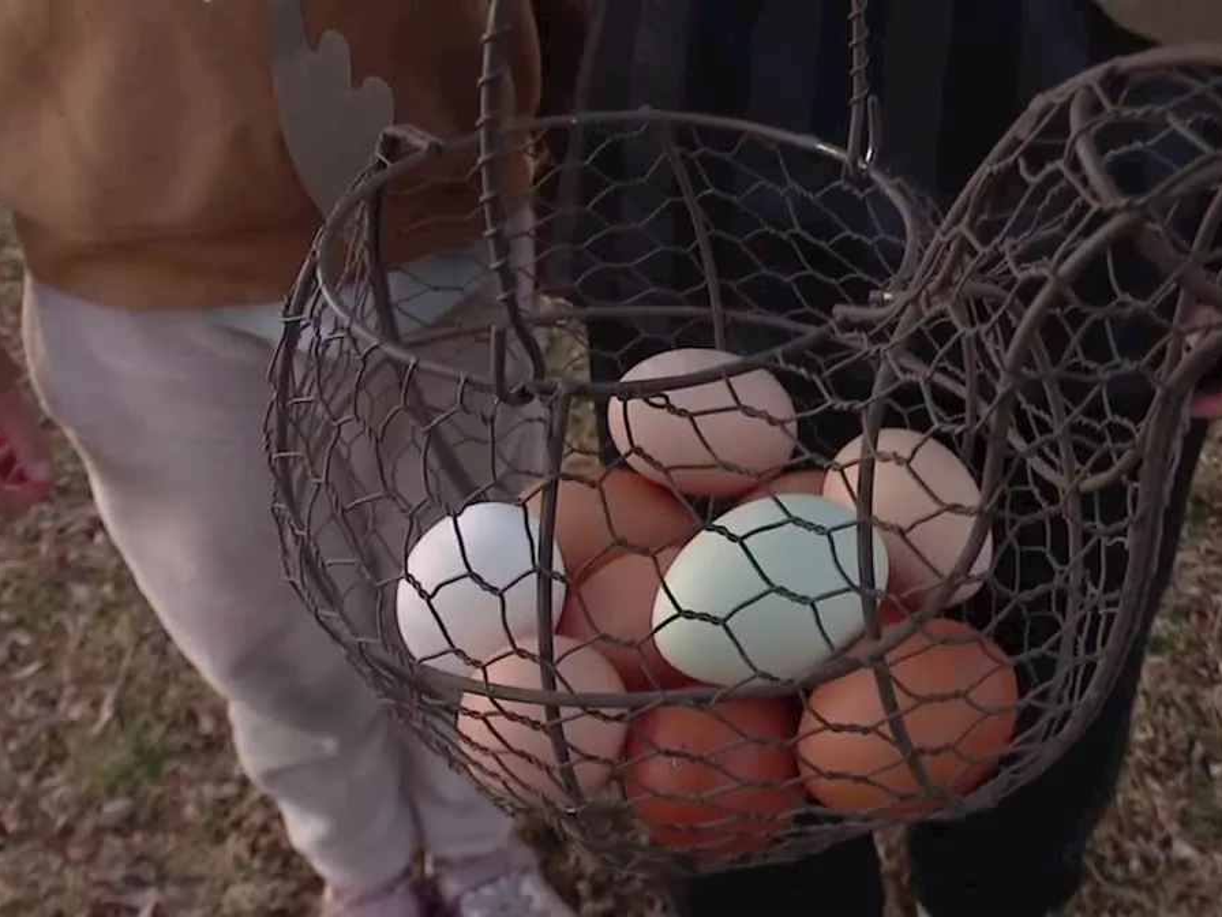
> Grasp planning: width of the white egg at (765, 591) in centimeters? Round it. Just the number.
4
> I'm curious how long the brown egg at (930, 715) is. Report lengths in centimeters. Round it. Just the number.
6
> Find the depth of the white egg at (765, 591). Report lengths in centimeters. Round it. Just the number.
59
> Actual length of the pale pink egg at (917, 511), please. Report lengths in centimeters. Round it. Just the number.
5
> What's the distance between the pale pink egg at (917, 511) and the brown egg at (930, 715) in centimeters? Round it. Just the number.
5
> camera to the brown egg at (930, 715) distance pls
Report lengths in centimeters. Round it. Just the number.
63
